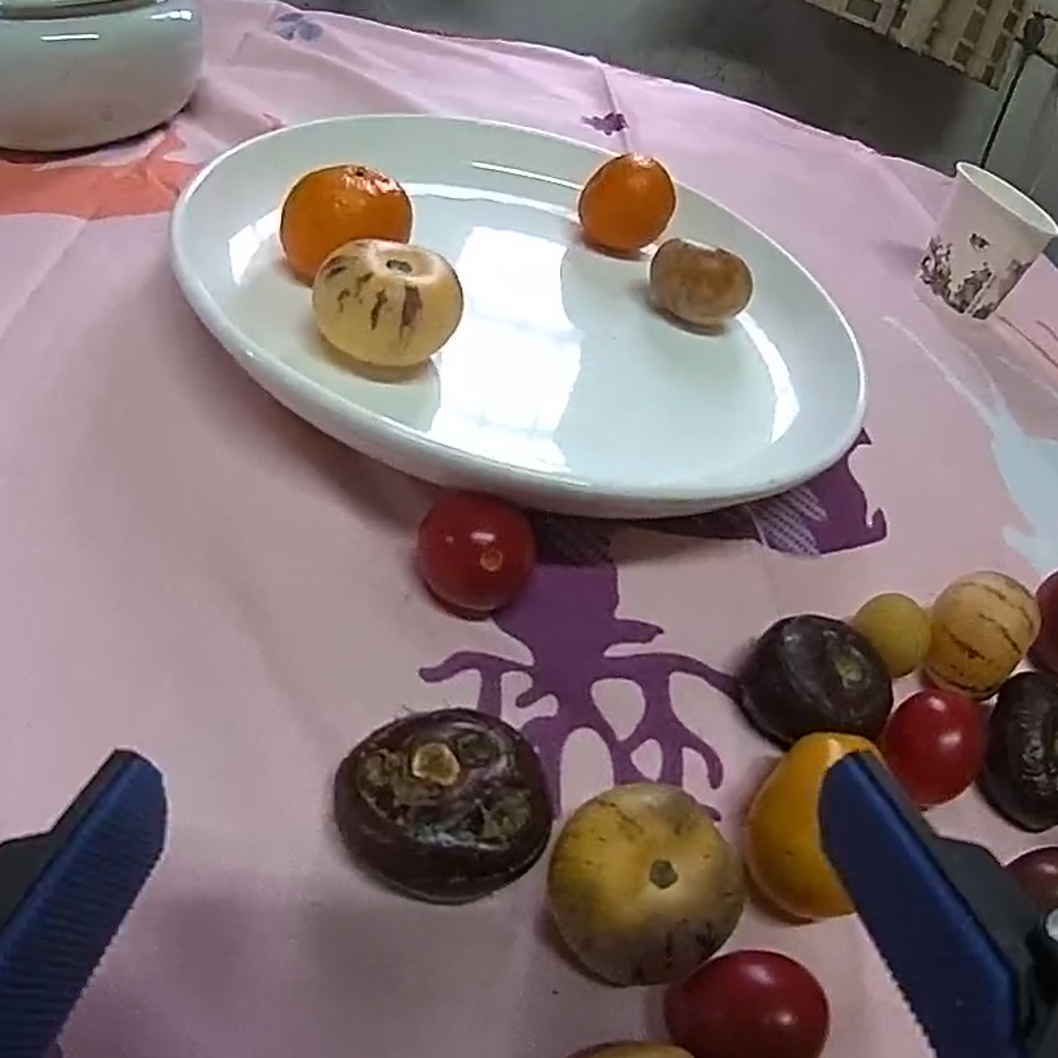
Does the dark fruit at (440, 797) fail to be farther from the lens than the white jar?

yes

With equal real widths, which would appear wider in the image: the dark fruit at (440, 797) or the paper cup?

the dark fruit

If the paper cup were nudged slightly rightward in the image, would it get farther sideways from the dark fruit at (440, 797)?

yes

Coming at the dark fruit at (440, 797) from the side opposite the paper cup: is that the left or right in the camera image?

left

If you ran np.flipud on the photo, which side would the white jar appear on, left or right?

left

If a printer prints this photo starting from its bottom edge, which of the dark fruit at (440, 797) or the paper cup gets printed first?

the dark fruit

